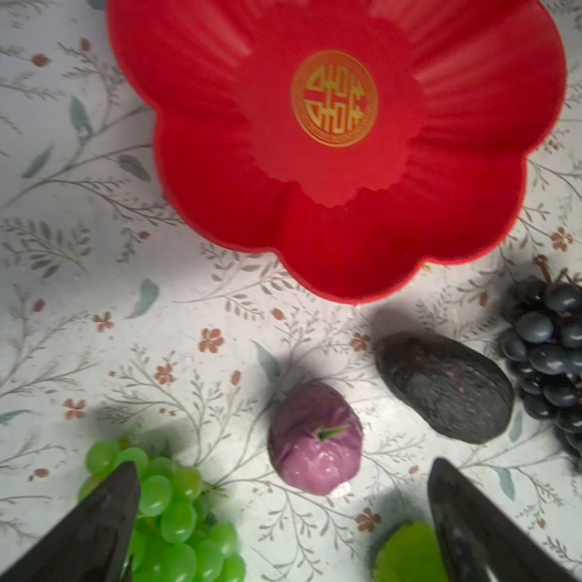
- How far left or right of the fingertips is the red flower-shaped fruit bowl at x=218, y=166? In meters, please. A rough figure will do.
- 0.03 m to the left
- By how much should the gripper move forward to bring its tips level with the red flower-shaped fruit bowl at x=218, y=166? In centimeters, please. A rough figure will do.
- 14 cm
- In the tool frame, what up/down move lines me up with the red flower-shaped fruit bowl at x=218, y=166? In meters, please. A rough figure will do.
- 0.06 m up
